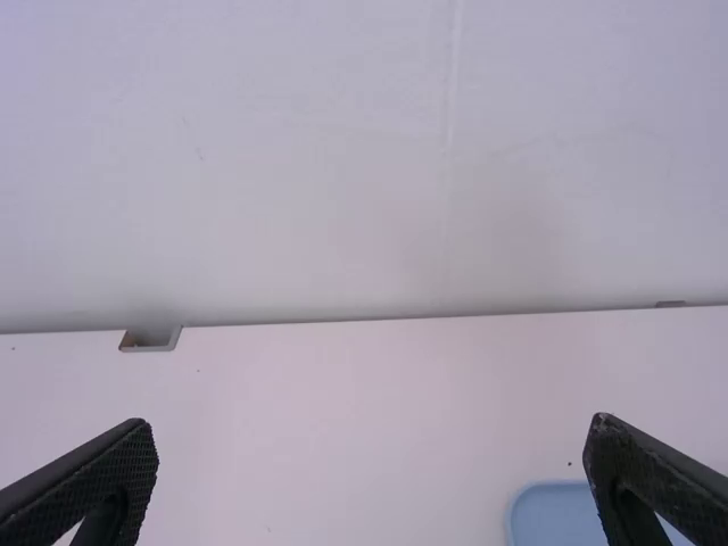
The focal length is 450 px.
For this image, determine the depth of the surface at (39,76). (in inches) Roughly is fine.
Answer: 13 in
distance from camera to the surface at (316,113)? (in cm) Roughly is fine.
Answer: 35 cm
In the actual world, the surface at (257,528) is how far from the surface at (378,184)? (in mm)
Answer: 297 mm
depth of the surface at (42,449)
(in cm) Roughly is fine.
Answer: 40 cm
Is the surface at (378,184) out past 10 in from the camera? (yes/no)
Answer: yes
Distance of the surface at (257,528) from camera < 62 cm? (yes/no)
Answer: yes
